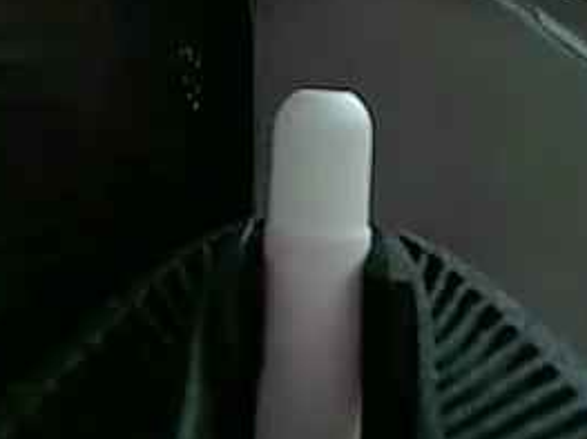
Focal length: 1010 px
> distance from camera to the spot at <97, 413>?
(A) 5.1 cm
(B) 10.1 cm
B
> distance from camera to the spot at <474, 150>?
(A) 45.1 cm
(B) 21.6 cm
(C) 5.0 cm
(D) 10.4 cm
A
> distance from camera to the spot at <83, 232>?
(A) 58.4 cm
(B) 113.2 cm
A
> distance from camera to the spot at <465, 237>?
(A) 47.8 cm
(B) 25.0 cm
A
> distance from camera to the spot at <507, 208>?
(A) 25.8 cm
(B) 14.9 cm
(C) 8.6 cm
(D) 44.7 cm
D
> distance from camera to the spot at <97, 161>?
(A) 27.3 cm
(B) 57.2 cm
B
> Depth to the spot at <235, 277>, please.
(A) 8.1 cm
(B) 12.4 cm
B
